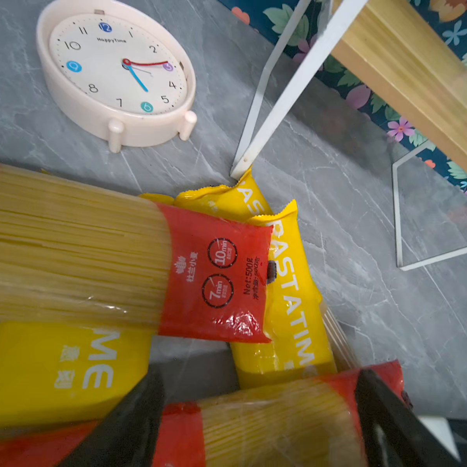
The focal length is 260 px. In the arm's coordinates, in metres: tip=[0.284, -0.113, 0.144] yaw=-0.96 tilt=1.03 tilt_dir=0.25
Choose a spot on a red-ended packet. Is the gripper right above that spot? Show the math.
Red-ended packet: at (27, 245)
Spot straight below the gripper: (170, 382)
Offset right in the image ≈ -0.098 m
Offset up in the image ≈ 0.065 m
Image right, in the arm's axes = (cos(yaw), sin(yaw)) = (cos(-0.96), sin(-0.96)) = (0.574, -0.819)
Image up, in the arm's axes = (-sin(yaw), cos(yaw)) = (0.819, 0.574)
Move = offset right × image right + offset up × image up = -0.098 × (0.574, -0.819) + 0.065 × (0.819, 0.574) = (-0.003, 0.118) m
Target = tip + move = (0.284, -0.113) + (-0.003, 0.118) = (0.281, 0.005) m
Distance to move = √((-0.003)² + 0.118²) = 0.118 m
Lined up (within 0.02 m)? 0.118 ≥ 0.02, so no
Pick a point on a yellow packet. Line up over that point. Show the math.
Yellow packet: at (58, 372)
Spot straight below the gripper: (170, 382)
Offset right in the image ≈ -0.070 m
Offset up in the image ≈ 0.006 m
Image right, in the arm's axes = (cos(yaw), sin(yaw)) = (cos(-0.96), sin(-0.96)) = (0.574, -0.819)
Image up, in the arm's axes = (-sin(yaw), cos(yaw)) = (0.819, 0.574)
Move = offset right × image right + offset up × image up = -0.070 × (0.574, -0.819) + 0.006 × (0.819, 0.574) = (-0.035, 0.061) m
Target = tip + move = (0.284, -0.113) + (-0.035, 0.061) = (0.249, -0.052) m
Distance to move = √((-0.035)² + 0.061²) = 0.070 m
Already lined up (within 0.02 m)? 0.070 ≥ 0.02, so no
